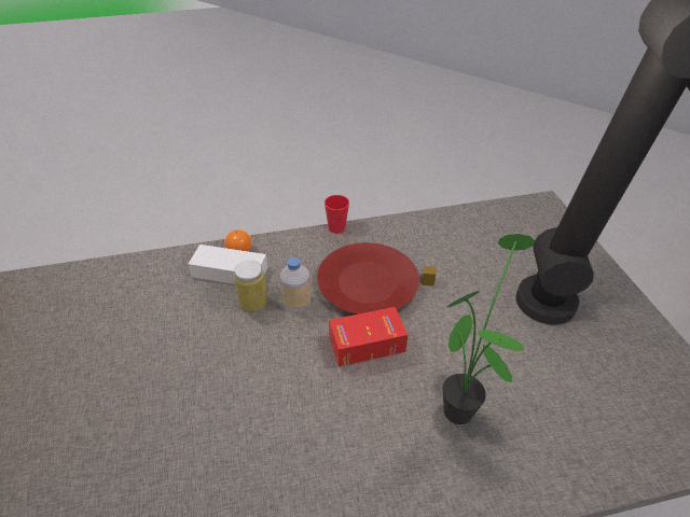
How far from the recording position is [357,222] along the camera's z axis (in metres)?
1.575

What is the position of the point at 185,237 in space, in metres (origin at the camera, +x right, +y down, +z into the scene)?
(-0.788, -0.104, 2.618)

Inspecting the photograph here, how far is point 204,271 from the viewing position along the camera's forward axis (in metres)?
1.377

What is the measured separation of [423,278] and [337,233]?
0.301m

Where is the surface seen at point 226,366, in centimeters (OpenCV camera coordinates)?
(-26.7, 24.5, 119.8)

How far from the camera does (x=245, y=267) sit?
1.263 metres

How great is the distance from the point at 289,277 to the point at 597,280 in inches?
31.78

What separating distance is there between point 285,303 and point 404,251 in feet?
1.250

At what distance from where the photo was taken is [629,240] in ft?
8.628

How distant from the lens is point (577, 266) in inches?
46.32

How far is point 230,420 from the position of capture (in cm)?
110.1

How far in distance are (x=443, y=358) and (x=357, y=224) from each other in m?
0.512

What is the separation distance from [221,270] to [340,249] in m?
0.323

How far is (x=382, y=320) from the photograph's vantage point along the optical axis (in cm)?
121.9

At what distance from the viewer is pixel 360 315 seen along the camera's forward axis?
1230 mm

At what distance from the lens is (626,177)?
1036mm

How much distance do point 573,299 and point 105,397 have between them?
110.4 cm

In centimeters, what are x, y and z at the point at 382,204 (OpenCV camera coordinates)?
(19.6, -28.9, 282.7)
